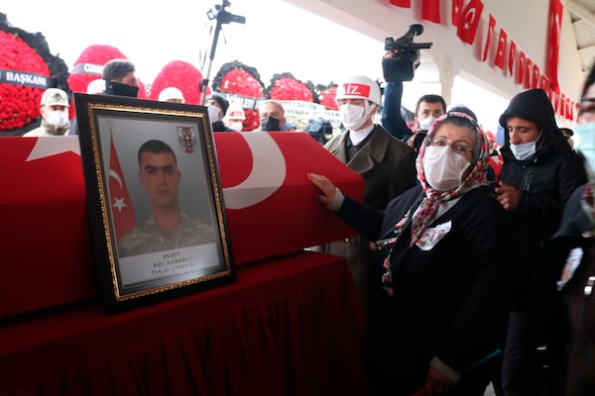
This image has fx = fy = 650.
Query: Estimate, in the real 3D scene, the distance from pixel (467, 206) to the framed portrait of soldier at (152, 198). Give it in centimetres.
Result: 105.8
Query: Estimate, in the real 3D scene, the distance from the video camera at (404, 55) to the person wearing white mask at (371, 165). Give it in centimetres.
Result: 106.8
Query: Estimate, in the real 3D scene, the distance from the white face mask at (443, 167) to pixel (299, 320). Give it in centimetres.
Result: 73.0
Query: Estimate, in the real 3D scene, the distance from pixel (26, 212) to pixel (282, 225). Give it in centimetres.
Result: 77.1
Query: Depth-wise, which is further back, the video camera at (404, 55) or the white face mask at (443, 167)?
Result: video camera
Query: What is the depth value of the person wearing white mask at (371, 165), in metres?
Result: 2.872
